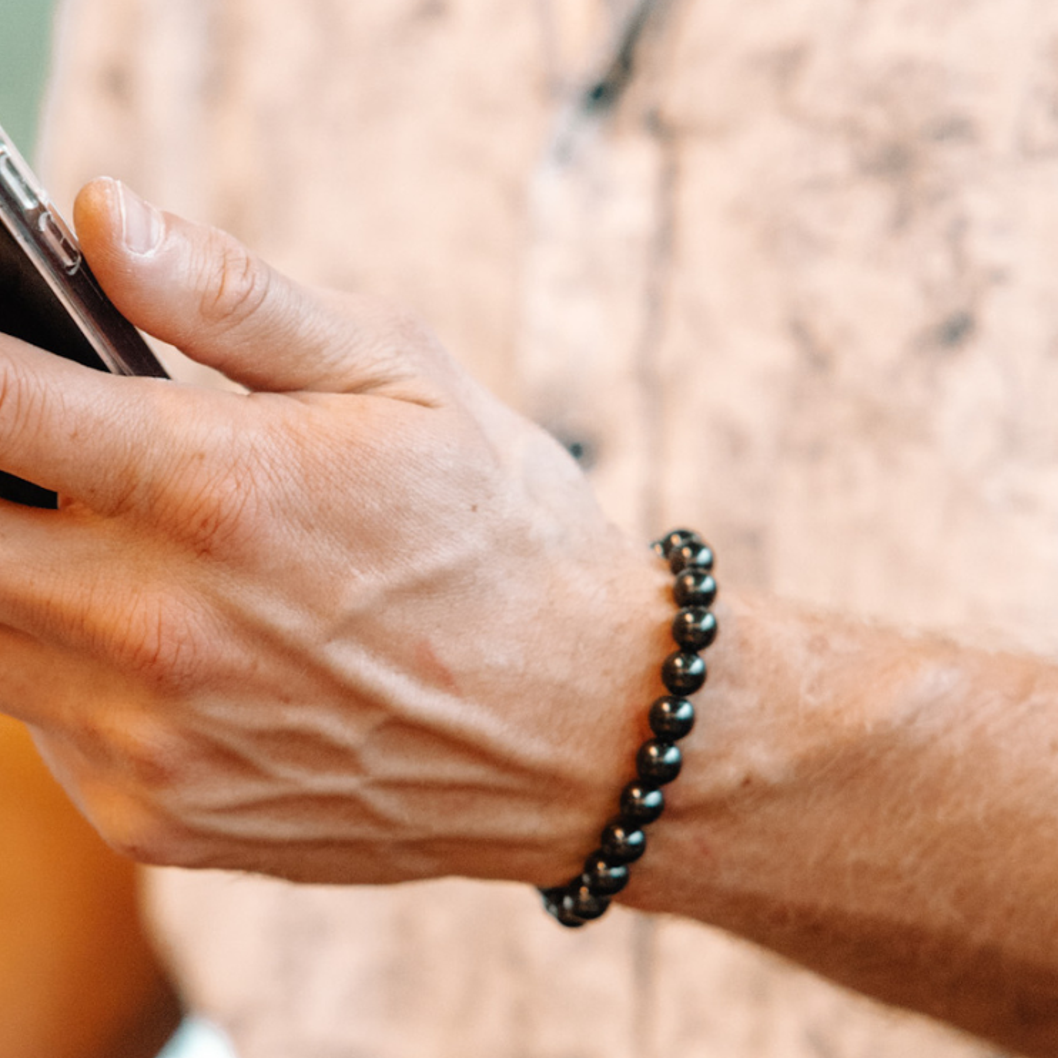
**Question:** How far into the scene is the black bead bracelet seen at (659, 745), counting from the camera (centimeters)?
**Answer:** 38.5

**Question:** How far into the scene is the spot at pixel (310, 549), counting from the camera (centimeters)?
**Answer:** 35.9

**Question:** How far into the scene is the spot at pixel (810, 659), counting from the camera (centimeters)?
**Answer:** 40.5

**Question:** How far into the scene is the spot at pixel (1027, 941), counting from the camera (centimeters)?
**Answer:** 40.0

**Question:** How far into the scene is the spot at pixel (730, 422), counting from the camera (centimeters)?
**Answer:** 52.3

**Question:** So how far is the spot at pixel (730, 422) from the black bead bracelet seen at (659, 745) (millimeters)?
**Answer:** 156

